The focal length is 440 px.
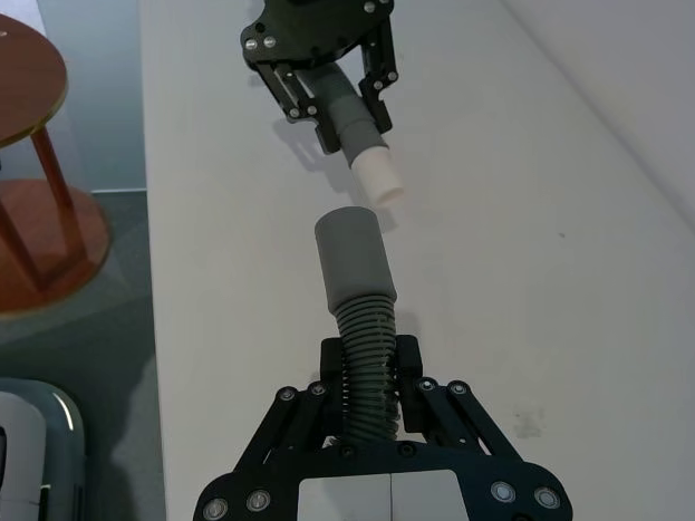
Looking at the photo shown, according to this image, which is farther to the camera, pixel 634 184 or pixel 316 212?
pixel 634 184

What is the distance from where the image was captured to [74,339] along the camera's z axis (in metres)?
0.96

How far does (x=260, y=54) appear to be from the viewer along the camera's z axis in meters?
0.24

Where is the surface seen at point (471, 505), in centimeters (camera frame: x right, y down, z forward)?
(2.7, 5.4, 9.5)

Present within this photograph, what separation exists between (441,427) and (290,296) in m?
0.14

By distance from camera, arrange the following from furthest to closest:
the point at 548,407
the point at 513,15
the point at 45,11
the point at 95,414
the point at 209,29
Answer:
the point at 45,11, the point at 95,414, the point at 513,15, the point at 209,29, the point at 548,407

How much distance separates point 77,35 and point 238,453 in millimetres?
1340

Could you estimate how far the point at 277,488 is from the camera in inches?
4.02

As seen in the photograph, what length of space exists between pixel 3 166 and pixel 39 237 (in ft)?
0.83

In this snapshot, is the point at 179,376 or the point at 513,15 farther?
the point at 513,15

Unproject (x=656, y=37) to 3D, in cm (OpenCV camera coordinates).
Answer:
(30.2, -21.8, 42.0)

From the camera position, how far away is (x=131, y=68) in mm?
1138

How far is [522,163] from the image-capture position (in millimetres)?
401

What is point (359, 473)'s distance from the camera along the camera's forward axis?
0.10 metres

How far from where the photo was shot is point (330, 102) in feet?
0.80

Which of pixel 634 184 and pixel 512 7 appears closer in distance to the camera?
pixel 634 184

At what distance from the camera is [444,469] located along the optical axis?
10.5 cm

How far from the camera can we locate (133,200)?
3.764 feet

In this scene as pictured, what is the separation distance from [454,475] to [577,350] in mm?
236

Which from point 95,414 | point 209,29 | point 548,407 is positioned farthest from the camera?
point 95,414

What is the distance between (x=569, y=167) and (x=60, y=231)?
1100mm

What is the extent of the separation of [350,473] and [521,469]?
1.61 inches

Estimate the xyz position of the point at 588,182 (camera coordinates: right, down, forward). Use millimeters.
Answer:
(226, -73, 406)
